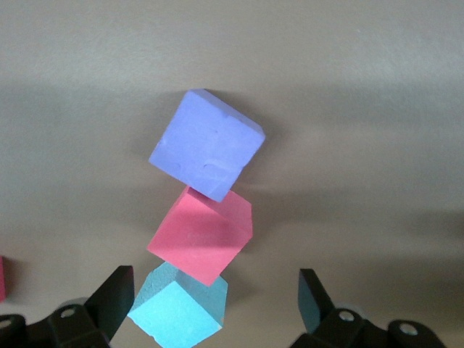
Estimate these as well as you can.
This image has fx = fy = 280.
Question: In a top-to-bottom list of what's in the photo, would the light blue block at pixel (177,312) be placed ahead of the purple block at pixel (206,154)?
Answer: no

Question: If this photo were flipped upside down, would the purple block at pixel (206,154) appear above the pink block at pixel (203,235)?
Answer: no

